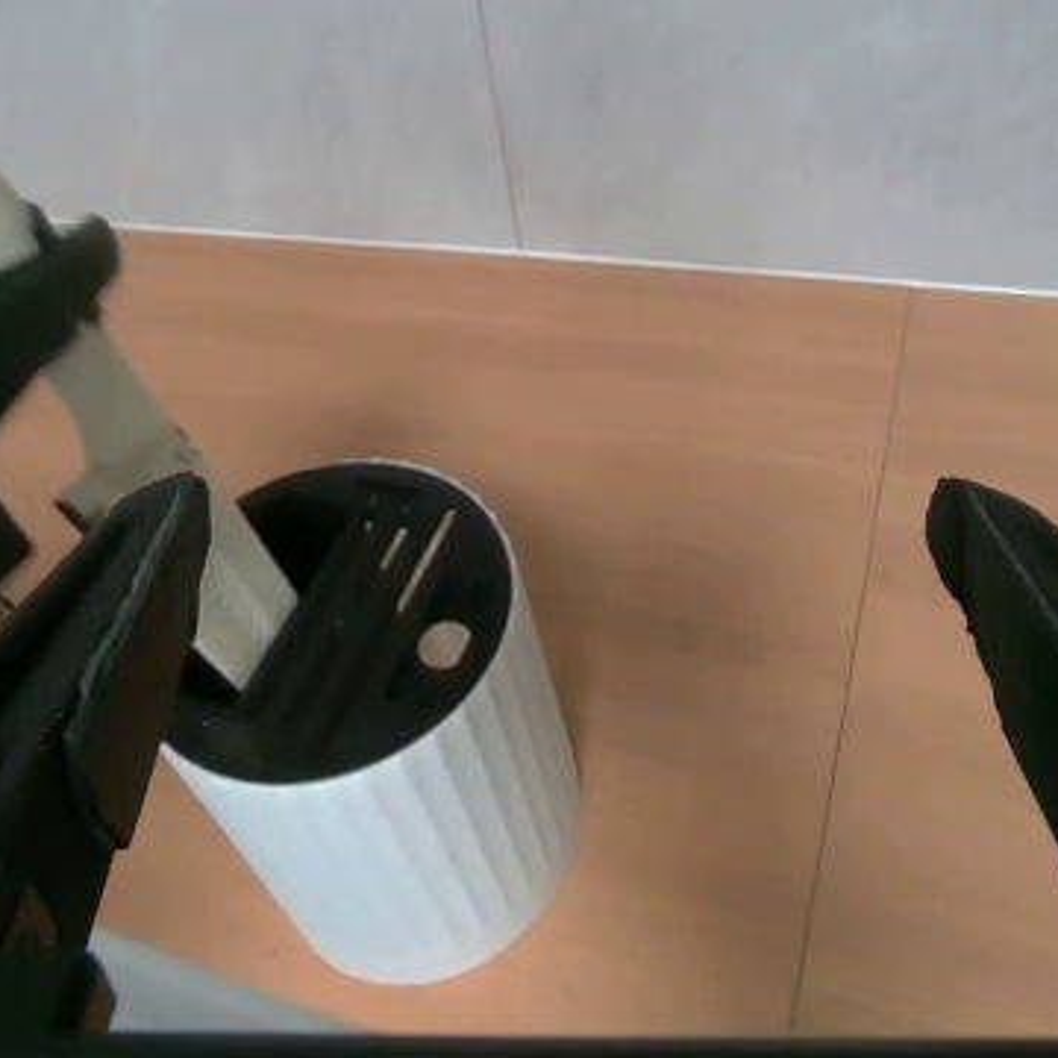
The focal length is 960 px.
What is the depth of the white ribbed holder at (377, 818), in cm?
39.2
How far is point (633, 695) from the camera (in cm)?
54.7
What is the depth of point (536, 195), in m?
0.718
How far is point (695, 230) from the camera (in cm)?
69.4
